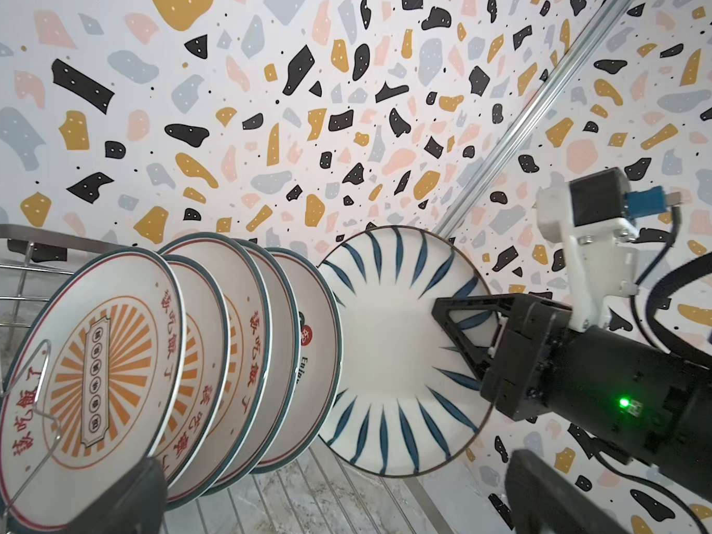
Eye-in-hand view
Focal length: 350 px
Give me the direct distance from the racked plates located at (100, 359) to the striped plate located at (387, 349). Give it in centimeters.
22.7

Based on this photo, what's the distance between the spot at pixel (645, 75) and the spot at pixel (89, 166)? Give it in centimeters.
90.8

the depth at the striped plate located at (387, 349)? Give it in centimeters.
31.6

What's the depth of the spot at pixel (78, 3) in this frame? Give it in centimeters.
31.7

